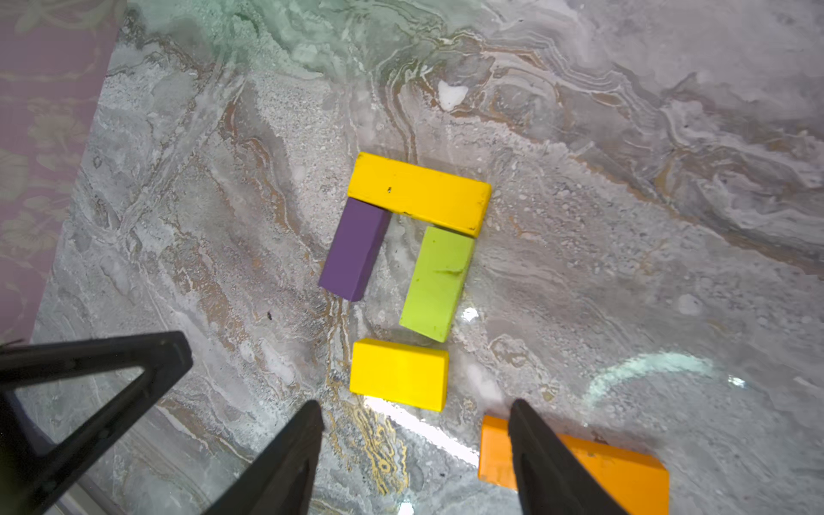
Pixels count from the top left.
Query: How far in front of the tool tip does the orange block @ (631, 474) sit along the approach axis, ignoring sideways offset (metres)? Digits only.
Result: 0.019
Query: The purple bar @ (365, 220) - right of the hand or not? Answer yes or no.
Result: no
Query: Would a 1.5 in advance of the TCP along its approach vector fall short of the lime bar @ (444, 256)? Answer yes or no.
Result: yes
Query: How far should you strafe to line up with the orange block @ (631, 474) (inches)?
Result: 4.2 to the right
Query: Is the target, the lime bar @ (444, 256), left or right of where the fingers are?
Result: right
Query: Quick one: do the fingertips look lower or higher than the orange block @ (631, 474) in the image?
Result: higher
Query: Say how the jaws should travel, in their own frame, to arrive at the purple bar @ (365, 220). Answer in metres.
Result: 0.033 to the left, 0.020 up, 0.116 forward
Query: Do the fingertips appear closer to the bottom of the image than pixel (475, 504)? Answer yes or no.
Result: no
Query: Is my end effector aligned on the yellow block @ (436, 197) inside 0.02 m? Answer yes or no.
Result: no
